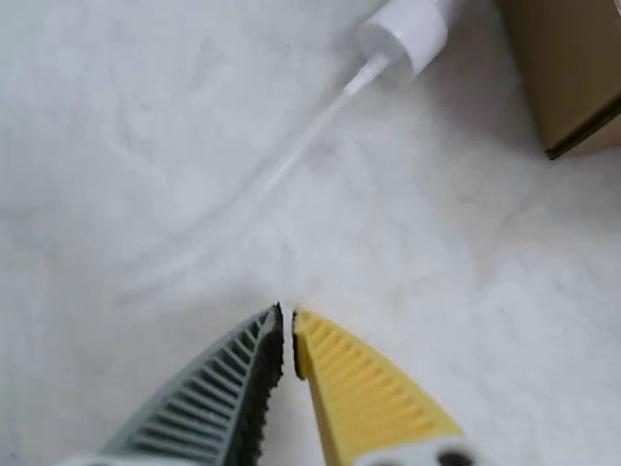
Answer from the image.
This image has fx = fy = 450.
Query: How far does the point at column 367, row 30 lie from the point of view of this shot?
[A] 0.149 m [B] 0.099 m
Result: [A] 0.149 m
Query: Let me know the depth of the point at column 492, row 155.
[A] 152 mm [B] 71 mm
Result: [A] 152 mm
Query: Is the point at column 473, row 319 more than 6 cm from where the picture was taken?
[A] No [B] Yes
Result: [B] Yes
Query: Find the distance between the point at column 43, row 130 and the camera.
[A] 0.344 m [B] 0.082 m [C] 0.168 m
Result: [C] 0.168 m
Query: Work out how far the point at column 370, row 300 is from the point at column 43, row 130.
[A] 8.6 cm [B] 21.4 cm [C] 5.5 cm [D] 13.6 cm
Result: [D] 13.6 cm
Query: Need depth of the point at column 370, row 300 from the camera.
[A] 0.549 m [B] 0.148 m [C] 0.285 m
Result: [B] 0.148 m
